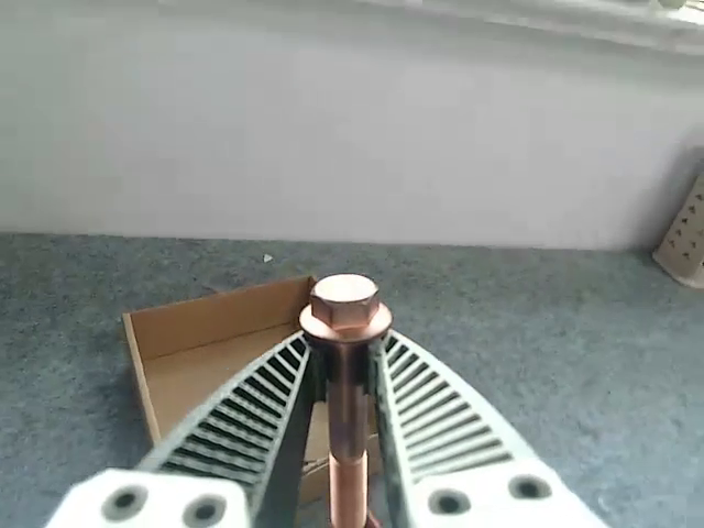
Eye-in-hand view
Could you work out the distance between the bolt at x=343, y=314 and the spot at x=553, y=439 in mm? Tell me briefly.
337 mm or so.
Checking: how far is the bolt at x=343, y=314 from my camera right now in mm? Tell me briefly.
116 mm, roughly.
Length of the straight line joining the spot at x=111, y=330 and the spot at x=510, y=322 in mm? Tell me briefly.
364 mm
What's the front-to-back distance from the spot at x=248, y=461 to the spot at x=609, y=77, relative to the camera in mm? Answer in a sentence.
The spot at x=609, y=77 is farther by 418 mm.
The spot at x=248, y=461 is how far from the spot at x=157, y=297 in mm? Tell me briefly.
Looks like 381 mm.
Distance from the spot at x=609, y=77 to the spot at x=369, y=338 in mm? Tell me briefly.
Roughly 511 mm in a straight line.
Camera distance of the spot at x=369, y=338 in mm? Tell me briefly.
115 mm or so.
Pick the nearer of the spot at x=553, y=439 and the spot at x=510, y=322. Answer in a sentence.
Pretty sure it's the spot at x=553, y=439.
